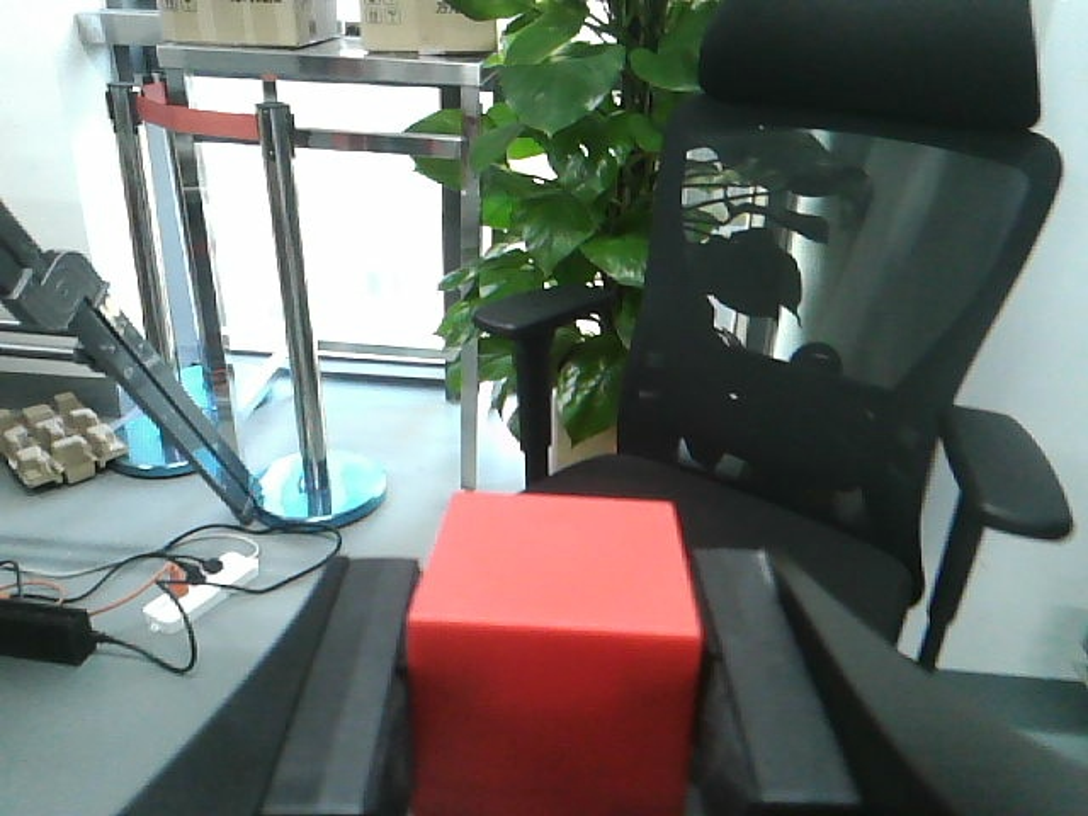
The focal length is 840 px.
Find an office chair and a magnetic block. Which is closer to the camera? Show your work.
Office chair: at (815, 340), depth ≈ 110.9 cm
Magnetic block: at (558, 655), depth ≈ 8.6 cm
Depths: 8.6 < 110.9
Closer to the camera: magnetic block
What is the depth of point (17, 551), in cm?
169.8
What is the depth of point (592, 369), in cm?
154.3
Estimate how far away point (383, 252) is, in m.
2.32
